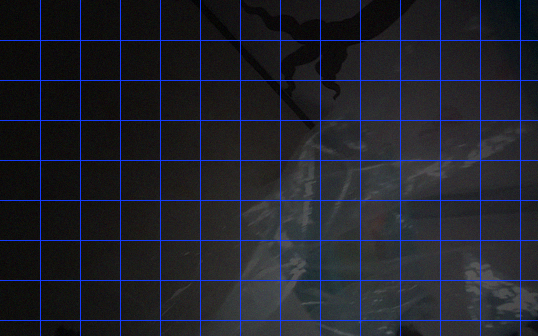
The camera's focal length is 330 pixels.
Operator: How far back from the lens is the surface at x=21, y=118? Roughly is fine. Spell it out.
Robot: twenty-three centimetres
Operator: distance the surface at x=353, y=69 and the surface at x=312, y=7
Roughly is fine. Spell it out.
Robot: fourteen centimetres
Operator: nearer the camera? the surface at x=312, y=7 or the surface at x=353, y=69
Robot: the surface at x=312, y=7
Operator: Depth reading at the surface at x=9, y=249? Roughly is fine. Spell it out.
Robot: twenty-one centimetres
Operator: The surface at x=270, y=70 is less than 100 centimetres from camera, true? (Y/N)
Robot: Y
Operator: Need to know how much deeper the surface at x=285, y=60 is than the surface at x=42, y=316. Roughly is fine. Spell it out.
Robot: thirty-two centimetres
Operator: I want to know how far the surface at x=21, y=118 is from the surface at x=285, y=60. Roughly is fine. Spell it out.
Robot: forty centimetres
